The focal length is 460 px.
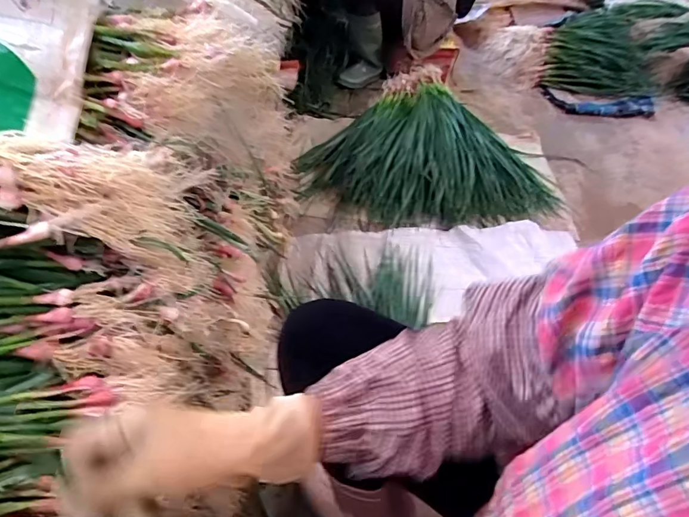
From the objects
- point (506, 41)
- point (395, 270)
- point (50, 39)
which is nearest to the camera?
point (50, 39)

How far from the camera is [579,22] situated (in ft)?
6.140

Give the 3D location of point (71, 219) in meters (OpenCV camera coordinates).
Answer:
(-0.221, -0.032, 0.377)

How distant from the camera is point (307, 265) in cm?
115.6

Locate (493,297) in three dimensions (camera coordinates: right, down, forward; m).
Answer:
(0.127, 0.033, 0.395)

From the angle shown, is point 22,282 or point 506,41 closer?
point 22,282

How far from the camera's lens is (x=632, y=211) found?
4.593 feet

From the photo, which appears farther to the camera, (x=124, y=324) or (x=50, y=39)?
(x=50, y=39)

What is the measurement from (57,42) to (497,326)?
540 millimetres

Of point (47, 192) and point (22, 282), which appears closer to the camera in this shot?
point (47, 192)

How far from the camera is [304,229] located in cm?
124.2

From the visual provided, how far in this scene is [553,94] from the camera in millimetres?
1842

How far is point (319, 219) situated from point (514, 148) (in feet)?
2.475

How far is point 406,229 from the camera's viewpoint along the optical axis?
1259 mm

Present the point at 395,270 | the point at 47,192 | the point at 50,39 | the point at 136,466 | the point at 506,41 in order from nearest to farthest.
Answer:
1. the point at 136,466
2. the point at 47,192
3. the point at 50,39
4. the point at 395,270
5. the point at 506,41

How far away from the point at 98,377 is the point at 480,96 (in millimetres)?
1788

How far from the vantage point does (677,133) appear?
5.667ft

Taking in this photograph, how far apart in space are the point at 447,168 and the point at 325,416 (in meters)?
1.070

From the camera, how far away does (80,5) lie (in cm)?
52.0

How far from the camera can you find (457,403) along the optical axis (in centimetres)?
38.5

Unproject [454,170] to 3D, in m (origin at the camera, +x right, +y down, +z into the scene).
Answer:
(0.311, -0.248, 1.311)

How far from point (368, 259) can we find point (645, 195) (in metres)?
0.944

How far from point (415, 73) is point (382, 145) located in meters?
0.357
